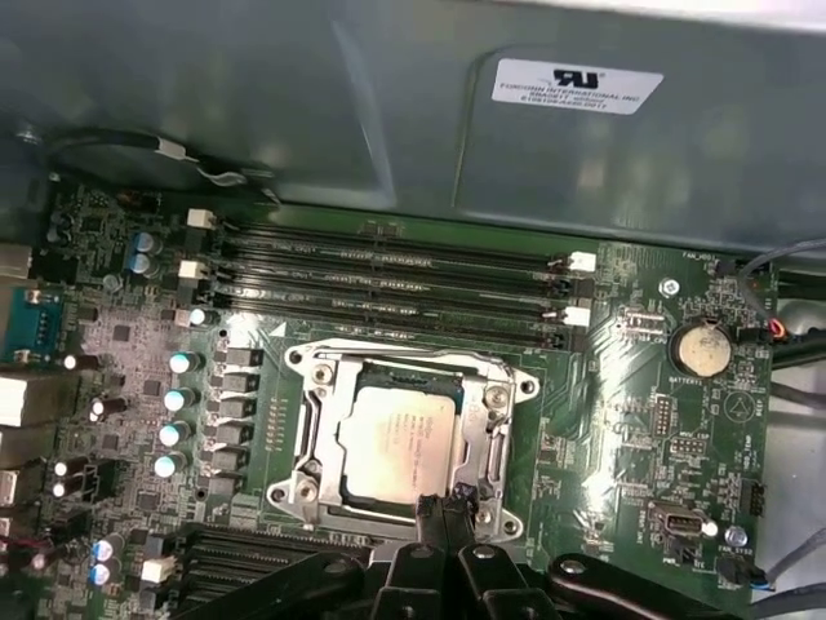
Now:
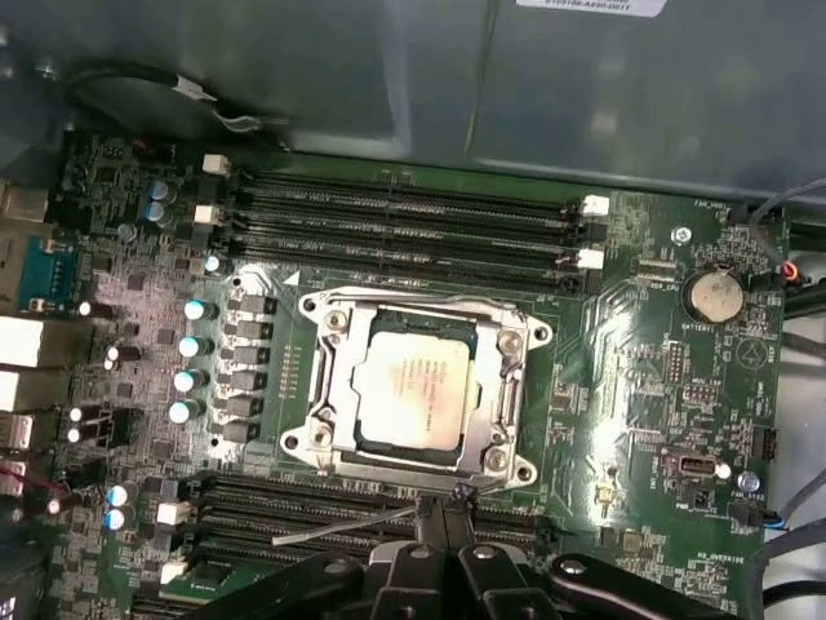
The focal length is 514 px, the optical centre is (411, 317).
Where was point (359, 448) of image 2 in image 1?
[345, 503]
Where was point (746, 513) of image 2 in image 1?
[733, 571]
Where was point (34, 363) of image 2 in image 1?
[18, 423]
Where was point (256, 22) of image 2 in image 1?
[233, 101]
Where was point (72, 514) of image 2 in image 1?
[58, 566]
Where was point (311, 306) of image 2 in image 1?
[297, 358]
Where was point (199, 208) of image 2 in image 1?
[184, 263]
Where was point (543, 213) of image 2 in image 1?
[531, 266]
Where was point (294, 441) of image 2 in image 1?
[281, 493]
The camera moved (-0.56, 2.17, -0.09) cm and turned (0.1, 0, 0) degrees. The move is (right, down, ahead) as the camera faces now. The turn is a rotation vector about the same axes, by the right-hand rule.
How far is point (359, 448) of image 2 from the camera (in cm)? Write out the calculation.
Same point in image 1: (345, 503)
Lens distortion: small
With the camera's turn undone = (345, 503) rotated by (-0.1, 0, 0) degrees = (345, 504)
Disparity in y = 504 − 448 = 56 px
Pixels from centre = 504 − 317 = 187 px
Depth = (focal length × move down − pixels from centre × move ahead) / disparity = (514 × 2.17 − 187 × (-0.09)) / 56 = (1115.38 − (-16.83)) / 56 = 1132.21 / 56 = 20.2 cm
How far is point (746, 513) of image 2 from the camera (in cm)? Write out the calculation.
Same point in image 1: (733, 571)
Lens distortion: small
With the camera's turn undone = (733, 571) rotated by (-0.1, 0, 0) degrees = (733, 572)
Disparity in y = 572 − 513 = 59 px
Pixels from centre = 572 − 317 = 255 px
Depth = (focal length × move down − pixels from centre × move ahead) / disparity = (514 × 2.17 − 255 × (-0.09)) / 59 = (1115.38 − (-22.95)) / 59 = 1138.33 / 59 = 19.3 cm
